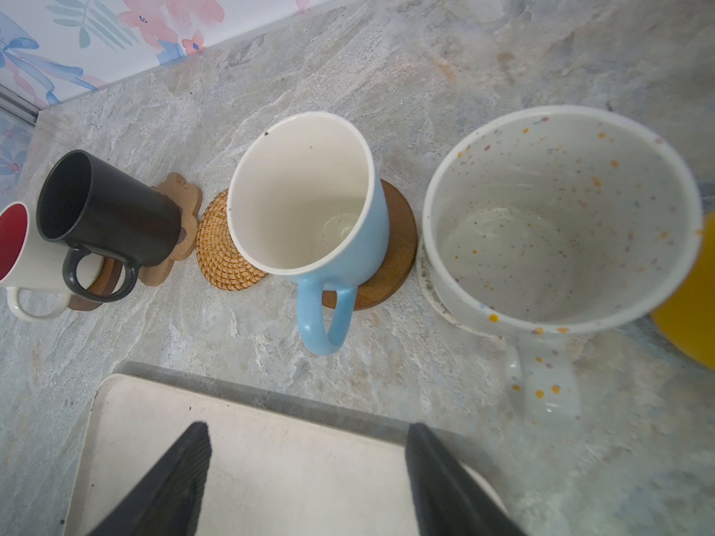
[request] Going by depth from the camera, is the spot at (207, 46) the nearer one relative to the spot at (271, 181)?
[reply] no
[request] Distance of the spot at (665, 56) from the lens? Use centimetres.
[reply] 23.7cm
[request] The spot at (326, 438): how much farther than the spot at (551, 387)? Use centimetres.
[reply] 10.0cm
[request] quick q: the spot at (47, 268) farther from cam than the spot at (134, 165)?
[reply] no
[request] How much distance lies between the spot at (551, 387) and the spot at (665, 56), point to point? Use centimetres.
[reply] 23.9cm
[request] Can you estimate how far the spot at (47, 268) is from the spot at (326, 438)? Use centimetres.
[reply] 32.3cm
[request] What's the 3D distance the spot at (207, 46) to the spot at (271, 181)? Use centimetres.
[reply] 35.8cm
